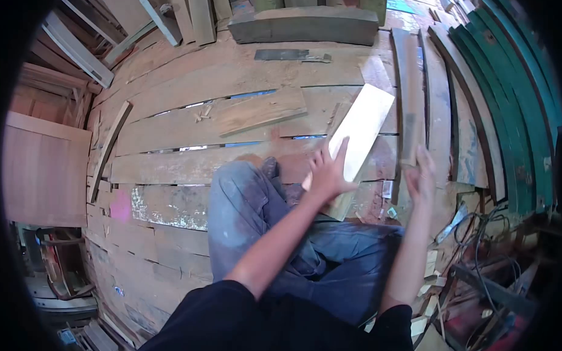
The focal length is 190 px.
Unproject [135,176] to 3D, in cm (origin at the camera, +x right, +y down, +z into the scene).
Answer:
(-78.7, 1.4, 78.2)

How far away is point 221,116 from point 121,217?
93.1 centimetres

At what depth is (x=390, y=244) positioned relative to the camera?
0.403 metres

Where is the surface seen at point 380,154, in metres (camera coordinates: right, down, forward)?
(0.331, -0.069, 0.556)

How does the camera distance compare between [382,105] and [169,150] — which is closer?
[382,105]

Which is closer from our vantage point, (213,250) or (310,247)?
(213,250)

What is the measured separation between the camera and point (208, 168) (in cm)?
66.9

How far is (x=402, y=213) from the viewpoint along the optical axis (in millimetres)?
534

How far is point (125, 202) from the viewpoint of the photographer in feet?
2.668

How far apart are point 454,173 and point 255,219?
0.699 metres

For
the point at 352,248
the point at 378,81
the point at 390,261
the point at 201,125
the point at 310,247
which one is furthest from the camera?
the point at 201,125

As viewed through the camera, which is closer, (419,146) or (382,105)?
(419,146)

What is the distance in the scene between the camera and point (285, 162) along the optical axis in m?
0.625

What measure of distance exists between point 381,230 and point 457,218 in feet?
1.292

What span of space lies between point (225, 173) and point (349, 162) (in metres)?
0.306

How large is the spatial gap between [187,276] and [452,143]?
1264 millimetres

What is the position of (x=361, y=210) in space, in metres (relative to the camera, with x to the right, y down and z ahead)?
(0.261, 0.115, 0.563)

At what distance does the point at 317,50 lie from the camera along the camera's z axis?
60.1 centimetres

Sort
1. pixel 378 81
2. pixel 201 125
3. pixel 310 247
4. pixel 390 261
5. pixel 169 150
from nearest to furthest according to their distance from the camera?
pixel 390 261, pixel 310 247, pixel 378 81, pixel 201 125, pixel 169 150

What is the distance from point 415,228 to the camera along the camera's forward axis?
30.1 centimetres

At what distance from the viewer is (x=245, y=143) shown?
66.8 centimetres

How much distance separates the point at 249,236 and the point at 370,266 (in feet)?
1.023

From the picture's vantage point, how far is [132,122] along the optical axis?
2.703 feet
